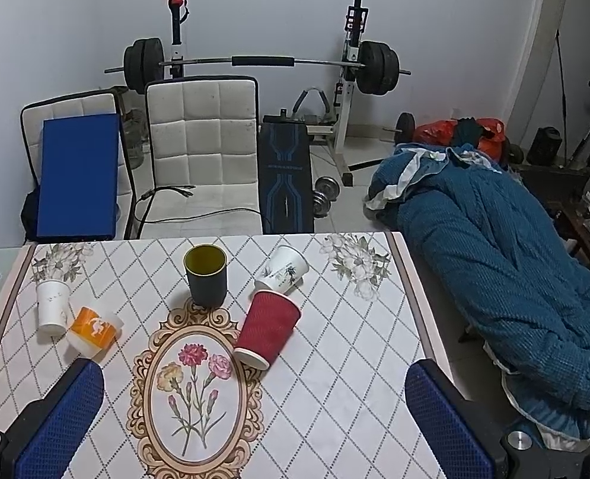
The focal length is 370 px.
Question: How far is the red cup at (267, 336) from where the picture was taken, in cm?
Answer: 53.5 centimetres

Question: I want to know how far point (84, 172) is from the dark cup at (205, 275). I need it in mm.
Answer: 788 millimetres

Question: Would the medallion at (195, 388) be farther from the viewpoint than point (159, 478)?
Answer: yes

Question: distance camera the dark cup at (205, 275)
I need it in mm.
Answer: 554 millimetres

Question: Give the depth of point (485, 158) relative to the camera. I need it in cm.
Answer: 195.0 centimetres

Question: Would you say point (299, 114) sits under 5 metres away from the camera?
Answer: yes

